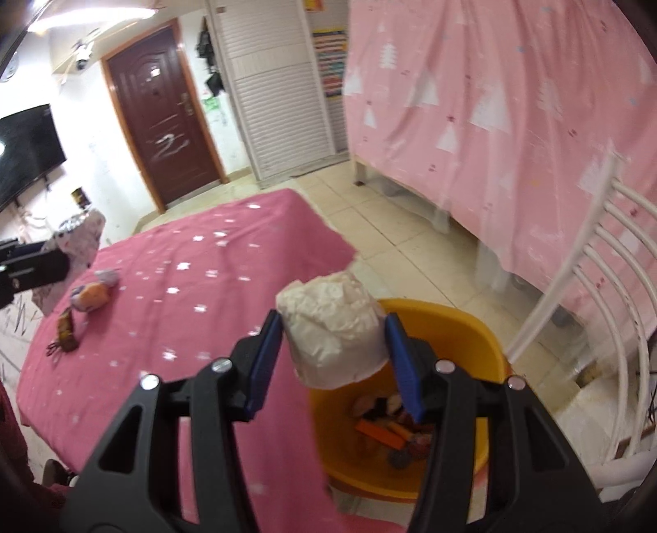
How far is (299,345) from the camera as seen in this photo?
104 millimetres

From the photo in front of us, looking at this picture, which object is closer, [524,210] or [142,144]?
[524,210]

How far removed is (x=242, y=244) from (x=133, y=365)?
0.173 meters

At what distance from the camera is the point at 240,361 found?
0.081m

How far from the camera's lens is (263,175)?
213.5 centimetres

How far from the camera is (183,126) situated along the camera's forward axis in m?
2.047

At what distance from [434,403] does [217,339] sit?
166mm

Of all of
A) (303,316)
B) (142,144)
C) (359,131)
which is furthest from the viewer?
(142,144)

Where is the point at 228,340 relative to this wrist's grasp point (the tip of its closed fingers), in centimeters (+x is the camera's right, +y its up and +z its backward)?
(-8.1, -2.6, -4.4)

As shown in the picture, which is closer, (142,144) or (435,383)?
(435,383)

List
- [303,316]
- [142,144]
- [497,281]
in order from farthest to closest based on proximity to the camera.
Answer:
[142,144] → [497,281] → [303,316]

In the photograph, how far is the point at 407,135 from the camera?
1176 millimetres

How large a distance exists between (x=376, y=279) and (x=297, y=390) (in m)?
1.076

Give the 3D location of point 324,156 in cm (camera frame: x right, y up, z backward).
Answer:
(-8.5, 97.3, -226.7)

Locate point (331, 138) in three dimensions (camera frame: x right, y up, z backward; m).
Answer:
(-0.011, 1.113, -2.162)

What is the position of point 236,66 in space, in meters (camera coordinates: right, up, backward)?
(-0.758, 1.509, -1.453)

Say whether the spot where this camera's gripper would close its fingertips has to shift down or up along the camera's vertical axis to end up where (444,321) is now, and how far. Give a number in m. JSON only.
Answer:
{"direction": "down", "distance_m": 0.041}

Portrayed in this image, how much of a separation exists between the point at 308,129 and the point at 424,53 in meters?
1.390

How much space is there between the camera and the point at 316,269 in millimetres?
345

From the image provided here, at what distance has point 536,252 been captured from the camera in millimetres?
678

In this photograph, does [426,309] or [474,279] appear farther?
[474,279]

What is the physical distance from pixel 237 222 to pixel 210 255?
2.44 inches

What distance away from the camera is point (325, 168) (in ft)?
7.489

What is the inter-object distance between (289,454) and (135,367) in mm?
160

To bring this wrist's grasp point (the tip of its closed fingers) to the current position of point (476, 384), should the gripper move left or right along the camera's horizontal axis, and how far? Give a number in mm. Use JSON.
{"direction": "right", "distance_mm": 46}

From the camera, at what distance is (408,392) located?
0.076 metres

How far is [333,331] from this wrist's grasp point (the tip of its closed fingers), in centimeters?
3.0
